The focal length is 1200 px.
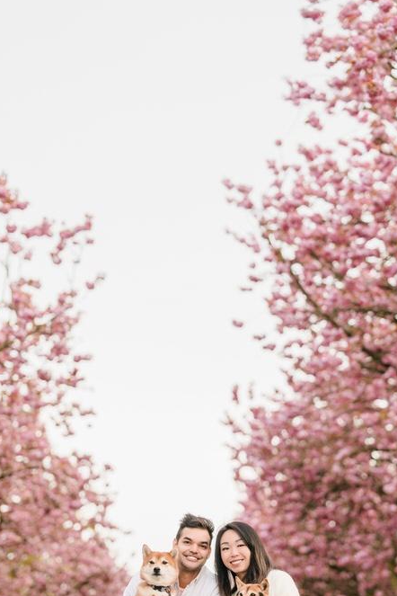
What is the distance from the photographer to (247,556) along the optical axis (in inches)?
355

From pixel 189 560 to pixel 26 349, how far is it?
12.8 meters

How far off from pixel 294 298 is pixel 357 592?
16088mm

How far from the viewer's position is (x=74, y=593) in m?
41.2

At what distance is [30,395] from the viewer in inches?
941

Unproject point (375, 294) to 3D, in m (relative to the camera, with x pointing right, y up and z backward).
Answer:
(2.64, 0.05, -17.90)

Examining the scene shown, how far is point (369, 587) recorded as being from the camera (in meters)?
33.3

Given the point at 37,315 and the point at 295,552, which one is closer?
the point at 37,315

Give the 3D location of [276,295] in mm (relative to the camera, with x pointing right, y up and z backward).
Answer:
(1314, 44, -20360)

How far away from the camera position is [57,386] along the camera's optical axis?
24322mm

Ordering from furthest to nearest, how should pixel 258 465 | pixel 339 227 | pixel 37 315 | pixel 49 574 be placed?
1. pixel 49 574
2. pixel 258 465
3. pixel 37 315
4. pixel 339 227

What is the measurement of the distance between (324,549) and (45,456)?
823cm

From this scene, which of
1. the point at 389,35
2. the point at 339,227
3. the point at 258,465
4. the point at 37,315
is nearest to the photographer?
the point at 389,35

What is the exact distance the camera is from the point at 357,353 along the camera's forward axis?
19.6m

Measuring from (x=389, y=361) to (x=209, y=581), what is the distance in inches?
401

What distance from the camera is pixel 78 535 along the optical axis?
3885 centimetres

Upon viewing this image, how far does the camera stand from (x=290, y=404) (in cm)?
2635

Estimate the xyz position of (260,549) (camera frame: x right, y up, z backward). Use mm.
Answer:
(467, -1907, -9088)

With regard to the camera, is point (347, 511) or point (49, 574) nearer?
point (347, 511)

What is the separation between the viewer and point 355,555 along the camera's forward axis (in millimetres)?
29731

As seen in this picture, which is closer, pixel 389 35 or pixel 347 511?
pixel 389 35

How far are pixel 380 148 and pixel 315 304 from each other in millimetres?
3193

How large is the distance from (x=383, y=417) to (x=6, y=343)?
658cm
